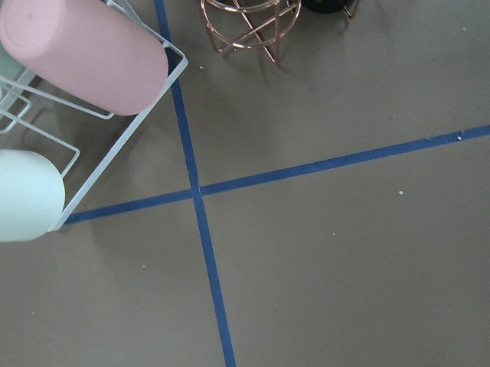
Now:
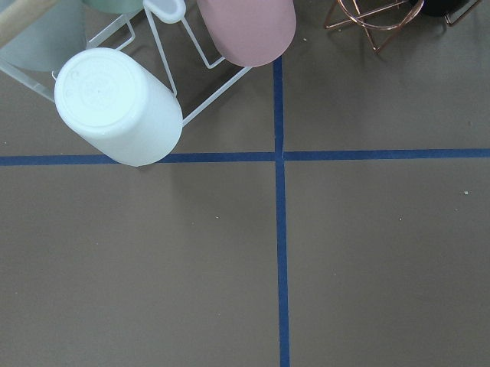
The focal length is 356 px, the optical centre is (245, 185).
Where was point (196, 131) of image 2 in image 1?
[109, 181]
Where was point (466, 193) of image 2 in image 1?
[401, 192]
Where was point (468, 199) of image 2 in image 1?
[403, 199]
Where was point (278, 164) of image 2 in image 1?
[196, 201]
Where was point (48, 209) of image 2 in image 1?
out of view
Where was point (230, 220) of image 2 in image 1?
[157, 267]
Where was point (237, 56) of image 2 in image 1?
[111, 108]
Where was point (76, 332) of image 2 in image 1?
out of view
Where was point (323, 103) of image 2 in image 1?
[231, 128]
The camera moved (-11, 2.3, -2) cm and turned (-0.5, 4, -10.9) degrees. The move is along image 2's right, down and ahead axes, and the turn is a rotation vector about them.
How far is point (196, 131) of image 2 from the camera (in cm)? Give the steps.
Same point in image 1: (109, 181)
Lens distortion: small
Without the rotation = (109, 181) rotated by (0.5, -4, 10.9) degrees = (83, 149)
Shift in x = 83 − 196 = -113 px
Pixels from centre = 83 − 245 = -162 px
Depth = (focal length × move right − pixels from centre × move ahead) / shift = (356 × (-11) − (-162) × (-2)) / (-113) = (-3916 − 324) / (-113) = -4240 / (-113) = 37.5 cm
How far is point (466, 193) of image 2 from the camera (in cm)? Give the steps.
Same point in image 1: (401, 192)
Lens distortion: small
Without the rotation = (401, 192) rotated by (0.5, -4, 10.9) degrees = (369, 215)
Shift in x = 369 − 466 = -97 px
Pixels from centre = 369 − 245 = 124 px
Depth = (focal length × move right − pixels from centre × move ahead) / shift = (356 × (-11) − 124 × (-2)) / (-97) = (-3916 − (-248)) / (-97) = -3668 / (-97) = 37.8 cm
